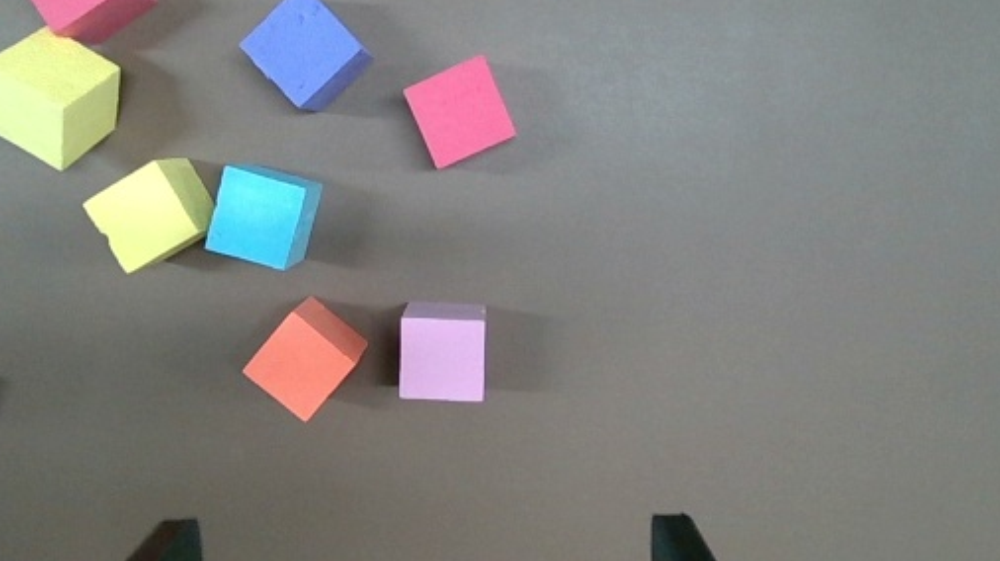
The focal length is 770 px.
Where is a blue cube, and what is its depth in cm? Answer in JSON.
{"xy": [305, 50], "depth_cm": 51.2}
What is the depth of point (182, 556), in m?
0.140
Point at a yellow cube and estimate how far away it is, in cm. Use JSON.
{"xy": [50, 87], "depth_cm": 50.6}
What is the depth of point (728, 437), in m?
0.606
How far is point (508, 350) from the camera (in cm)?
60.0
